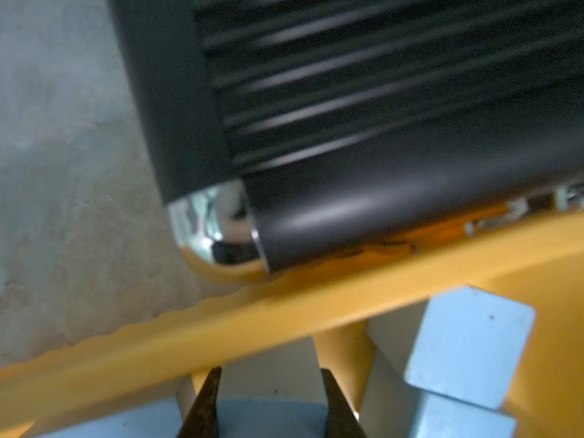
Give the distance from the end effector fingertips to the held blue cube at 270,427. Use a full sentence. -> The Euclidean distance from the gripper fingertips to the held blue cube at 270,427 is 3.6 cm.
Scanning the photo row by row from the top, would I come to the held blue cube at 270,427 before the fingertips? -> No.
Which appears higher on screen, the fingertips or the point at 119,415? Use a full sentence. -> In the picture, the fingertips appear higher than the point at 119,415.
